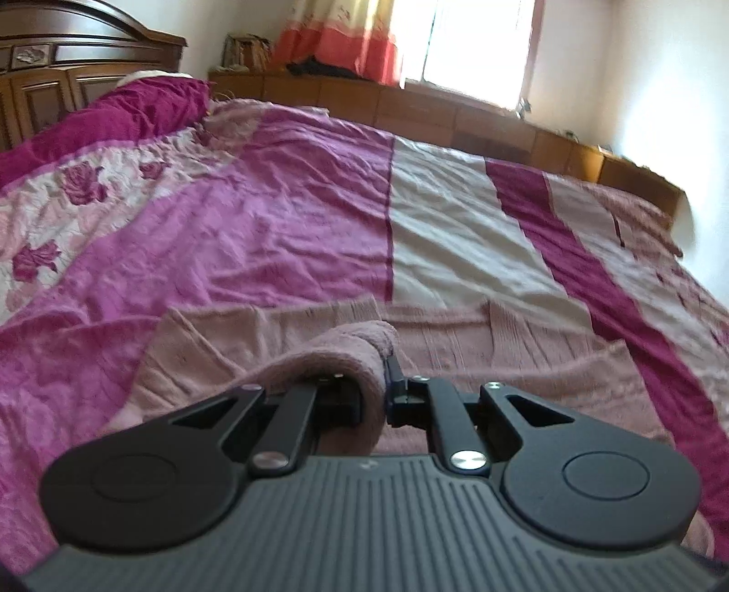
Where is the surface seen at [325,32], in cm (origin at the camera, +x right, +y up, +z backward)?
(-29.9, 167.6, -182.9)

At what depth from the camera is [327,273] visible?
40.9 centimetres

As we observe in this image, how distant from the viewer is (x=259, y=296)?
351mm

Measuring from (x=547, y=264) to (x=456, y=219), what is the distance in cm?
19.5

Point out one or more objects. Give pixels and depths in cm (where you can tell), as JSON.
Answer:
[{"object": "low wooden cabinet", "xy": [433, 109], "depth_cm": 200.3}, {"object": "wooden headboard", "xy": [54, 68]}, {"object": "magenta pillow", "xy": [136, 109], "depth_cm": 68.1}, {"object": "curtain", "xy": [337, 36], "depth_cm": 187.3}]

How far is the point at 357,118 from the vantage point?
200.5cm

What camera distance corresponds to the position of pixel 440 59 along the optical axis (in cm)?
224.6

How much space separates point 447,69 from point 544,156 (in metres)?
1.04

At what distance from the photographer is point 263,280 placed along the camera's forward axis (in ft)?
1.24

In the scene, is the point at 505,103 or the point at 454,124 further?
the point at 505,103

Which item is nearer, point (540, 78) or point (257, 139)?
point (257, 139)

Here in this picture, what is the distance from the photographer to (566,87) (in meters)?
2.18

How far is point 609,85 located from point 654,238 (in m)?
2.38

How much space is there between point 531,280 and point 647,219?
2.711ft

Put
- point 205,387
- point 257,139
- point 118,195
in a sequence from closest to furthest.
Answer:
point 205,387
point 118,195
point 257,139

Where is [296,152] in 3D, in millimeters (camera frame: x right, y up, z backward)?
(-176, 311, -769)

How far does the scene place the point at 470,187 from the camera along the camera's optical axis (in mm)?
802

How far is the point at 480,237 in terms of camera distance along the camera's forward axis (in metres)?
0.59
